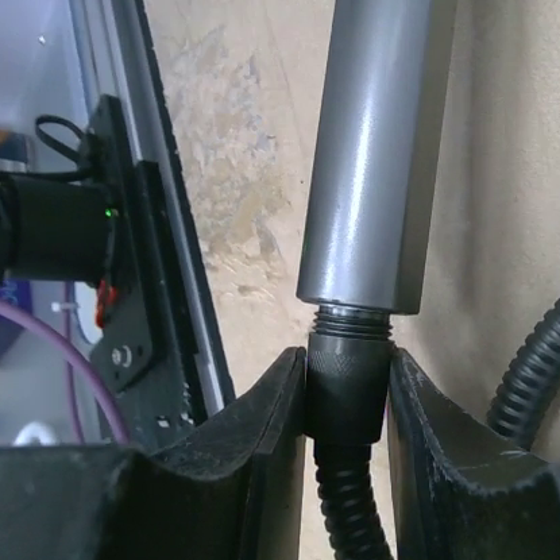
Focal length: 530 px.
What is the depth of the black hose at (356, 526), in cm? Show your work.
Actual size ≈ 1.3 cm
Edges: (329, 532), (379, 522)
Size in pixels = √((379 − 329)² + (532 − 522)²) = 51 px
Distance from the camera = focal length × actual size ÷ size in pixels = 530 × 1.3 ÷ 51 = 13.5 cm
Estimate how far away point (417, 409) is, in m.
0.096
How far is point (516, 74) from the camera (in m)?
0.151
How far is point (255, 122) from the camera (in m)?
0.249
